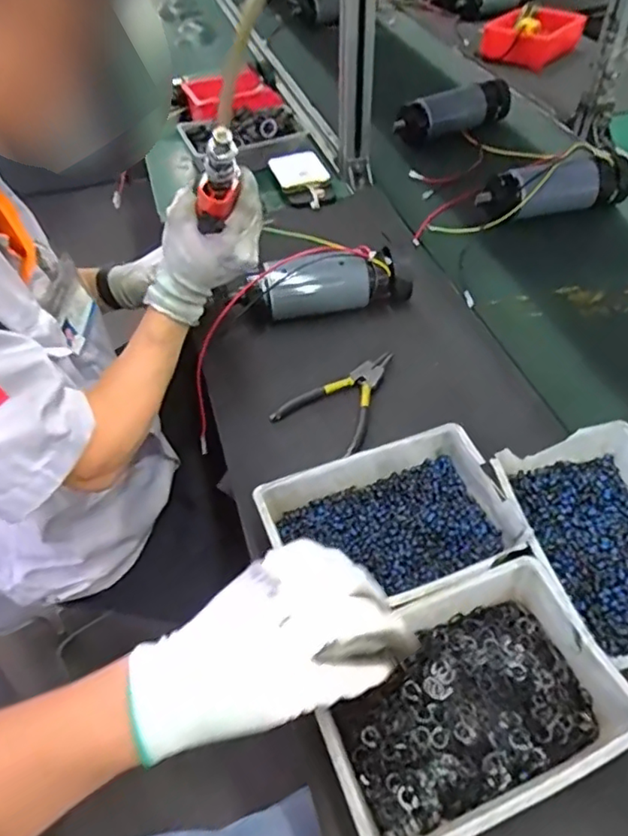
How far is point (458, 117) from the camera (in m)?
1.10
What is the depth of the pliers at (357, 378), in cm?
67.9
